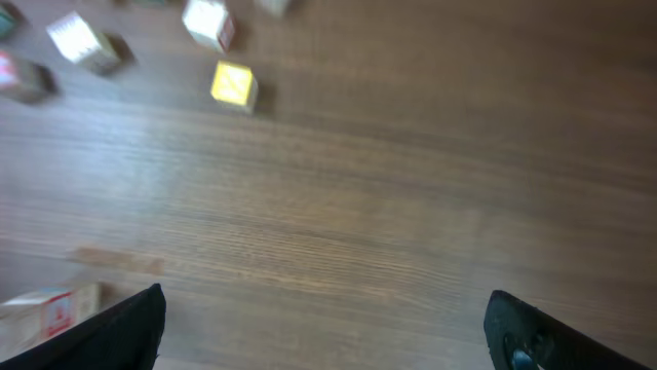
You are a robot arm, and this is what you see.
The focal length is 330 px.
the wooden cube near [83, 44] z distance from camera ... 29.1 centimetres.
shift to point the gripper at the yellow cube near [233, 91] ... Left 8.2 centimetres, then up 2.4 centimetres.
fingertip-to-wooden cube near [83, 44] lateral offset ... Left 21.5 centimetres.
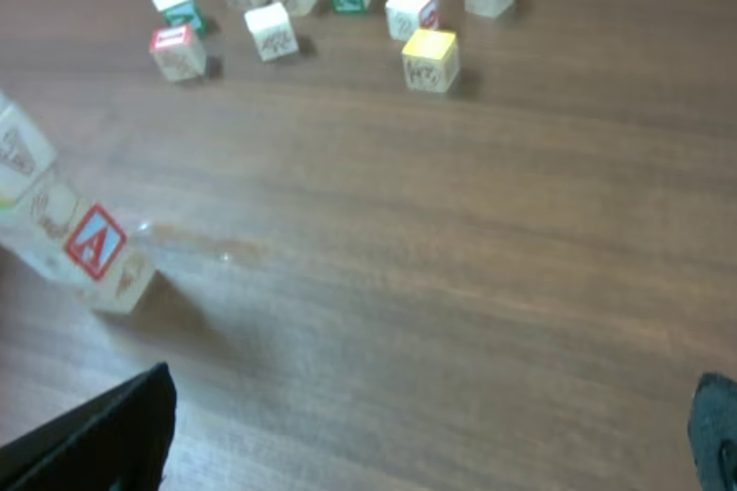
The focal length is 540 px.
the wooden cube near [429, 56] z distance from camera ... 35.8 centimetres.
shift to point the gripper at the wooden cube near [429, 56] ... Left 0.5 centimetres, then up 1.1 centimetres.
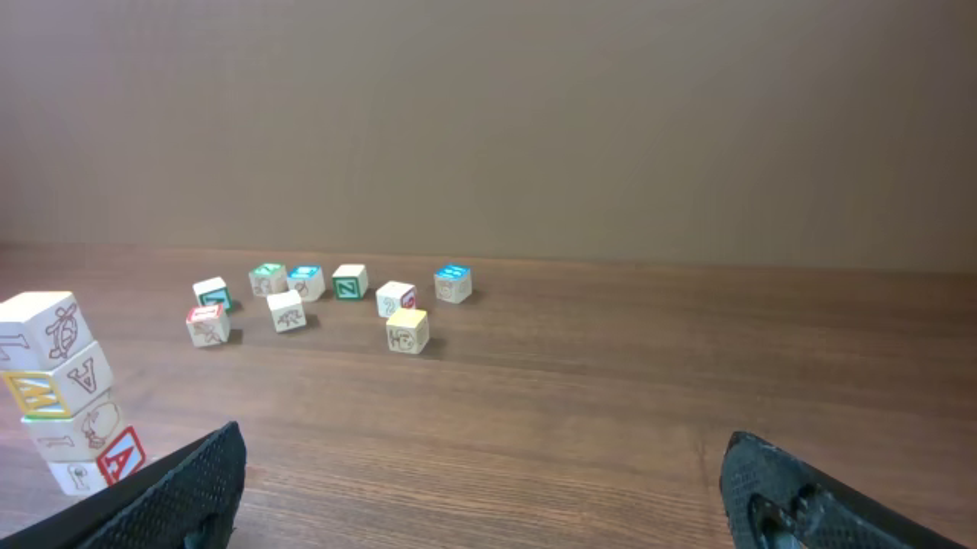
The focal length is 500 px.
the wooden cube near [46, 334] z distance from camera ... 24.8 centimetres.
